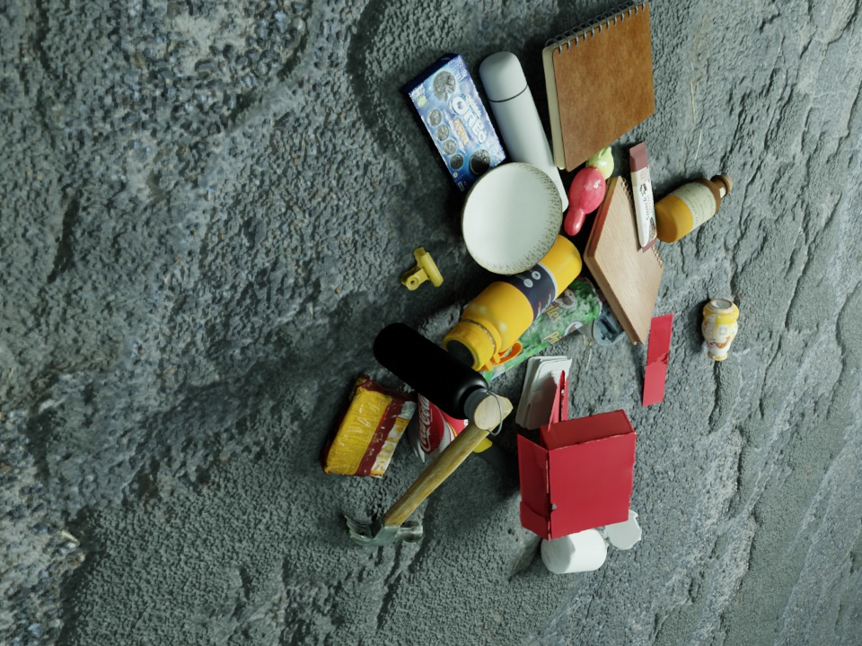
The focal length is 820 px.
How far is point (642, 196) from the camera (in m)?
1.228
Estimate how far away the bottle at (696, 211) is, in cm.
130.5
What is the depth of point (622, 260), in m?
1.220
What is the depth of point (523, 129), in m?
1.026
